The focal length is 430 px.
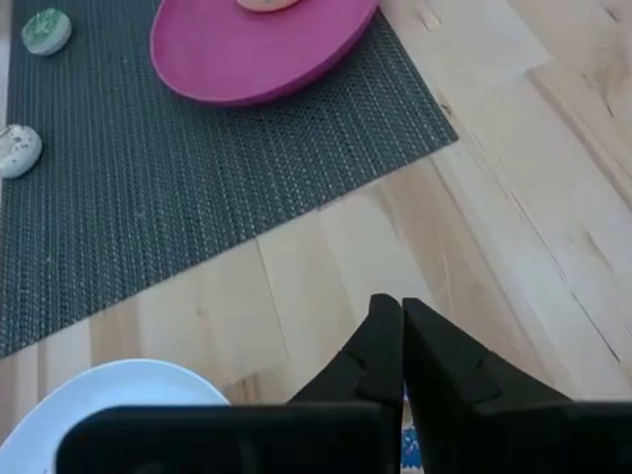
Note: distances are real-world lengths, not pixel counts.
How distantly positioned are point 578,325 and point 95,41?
479mm

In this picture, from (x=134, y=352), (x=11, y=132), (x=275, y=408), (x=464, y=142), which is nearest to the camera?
(x=275, y=408)

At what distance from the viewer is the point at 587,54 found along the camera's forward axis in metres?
0.245

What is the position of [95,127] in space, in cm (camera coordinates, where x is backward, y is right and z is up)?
(-38.4, -18.7, 9.4)

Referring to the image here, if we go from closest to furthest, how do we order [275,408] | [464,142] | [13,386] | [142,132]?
[275,408] → [464,142] → [13,386] → [142,132]

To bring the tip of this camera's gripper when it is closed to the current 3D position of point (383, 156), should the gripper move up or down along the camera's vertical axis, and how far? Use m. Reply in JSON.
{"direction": "up", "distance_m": 0.071}

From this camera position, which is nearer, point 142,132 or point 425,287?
point 425,287

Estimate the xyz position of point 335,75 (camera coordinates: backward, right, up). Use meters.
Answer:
(-0.310, 0.014, 0.117)

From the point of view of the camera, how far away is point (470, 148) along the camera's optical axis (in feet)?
0.821

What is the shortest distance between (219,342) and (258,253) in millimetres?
59

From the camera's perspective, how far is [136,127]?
0.365m

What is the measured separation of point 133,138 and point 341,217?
200 millimetres

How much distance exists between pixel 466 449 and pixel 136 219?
12.20 inches

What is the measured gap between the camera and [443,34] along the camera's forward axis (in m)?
0.289

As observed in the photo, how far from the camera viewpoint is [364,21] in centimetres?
28.6

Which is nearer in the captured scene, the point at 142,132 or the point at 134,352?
the point at 134,352

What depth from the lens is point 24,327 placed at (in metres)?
0.325

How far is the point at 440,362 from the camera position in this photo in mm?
69

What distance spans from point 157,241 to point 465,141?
8.55 inches

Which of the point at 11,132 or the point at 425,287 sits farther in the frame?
the point at 11,132

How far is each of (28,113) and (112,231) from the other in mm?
193

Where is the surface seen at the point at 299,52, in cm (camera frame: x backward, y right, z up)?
(-32.0, -1.1, 13.7)

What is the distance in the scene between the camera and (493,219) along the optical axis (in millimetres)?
230

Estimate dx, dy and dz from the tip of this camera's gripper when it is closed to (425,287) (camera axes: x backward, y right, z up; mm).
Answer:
(-122, 39, -9)

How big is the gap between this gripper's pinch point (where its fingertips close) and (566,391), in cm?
13.5

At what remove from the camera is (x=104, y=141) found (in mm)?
372

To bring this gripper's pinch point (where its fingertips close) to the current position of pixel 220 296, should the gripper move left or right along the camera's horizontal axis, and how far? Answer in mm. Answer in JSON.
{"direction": "left", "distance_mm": 81}
